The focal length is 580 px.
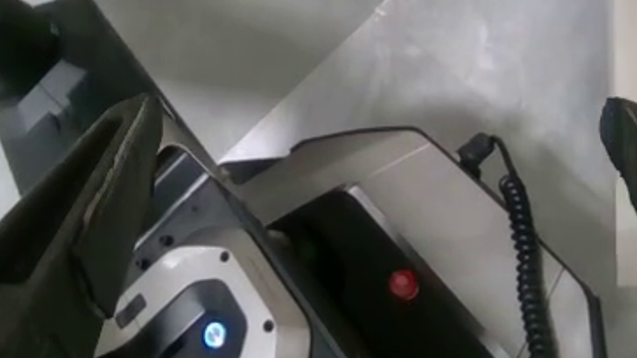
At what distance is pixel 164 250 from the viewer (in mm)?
521

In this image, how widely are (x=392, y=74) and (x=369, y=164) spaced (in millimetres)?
213

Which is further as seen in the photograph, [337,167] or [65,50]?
[337,167]

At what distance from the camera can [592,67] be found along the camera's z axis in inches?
29.39

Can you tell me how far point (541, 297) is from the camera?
2.207ft

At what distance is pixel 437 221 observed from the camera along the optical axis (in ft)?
2.37

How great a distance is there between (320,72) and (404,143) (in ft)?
0.95

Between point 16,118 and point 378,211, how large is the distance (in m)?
0.42

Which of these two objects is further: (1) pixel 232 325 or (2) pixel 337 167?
(2) pixel 337 167

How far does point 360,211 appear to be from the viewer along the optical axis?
0.74 metres

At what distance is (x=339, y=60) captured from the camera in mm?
978

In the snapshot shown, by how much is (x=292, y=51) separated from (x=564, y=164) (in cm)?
44.6

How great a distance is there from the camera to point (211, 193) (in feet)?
1.75

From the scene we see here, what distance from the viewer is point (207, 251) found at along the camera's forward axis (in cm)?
51.4

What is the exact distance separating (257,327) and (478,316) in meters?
0.31

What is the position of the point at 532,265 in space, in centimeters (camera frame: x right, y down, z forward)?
(25.4, 10.2, 67.6)

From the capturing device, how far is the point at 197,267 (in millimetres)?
510

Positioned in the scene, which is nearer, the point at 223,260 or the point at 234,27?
the point at 223,260

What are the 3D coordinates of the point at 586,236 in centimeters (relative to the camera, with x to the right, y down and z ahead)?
(33.6, 7.1, 70.7)

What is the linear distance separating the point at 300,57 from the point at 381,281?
0.41 m

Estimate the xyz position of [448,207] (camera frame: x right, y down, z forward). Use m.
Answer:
(0.166, 0.036, 0.724)
